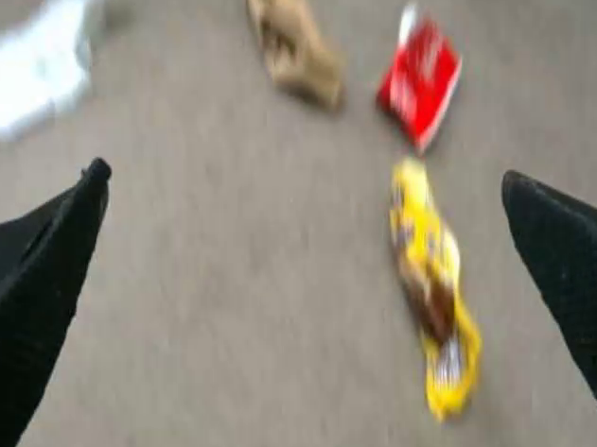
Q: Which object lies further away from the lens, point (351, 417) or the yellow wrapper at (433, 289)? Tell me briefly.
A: Probably the yellow wrapper at (433, 289).
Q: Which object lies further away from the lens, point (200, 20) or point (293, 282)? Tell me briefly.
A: Probably point (200, 20).
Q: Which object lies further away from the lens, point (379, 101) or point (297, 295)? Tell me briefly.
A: Probably point (379, 101).
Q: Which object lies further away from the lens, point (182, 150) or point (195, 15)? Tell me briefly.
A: Probably point (195, 15).
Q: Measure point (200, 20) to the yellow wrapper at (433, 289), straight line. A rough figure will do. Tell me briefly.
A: 15 inches
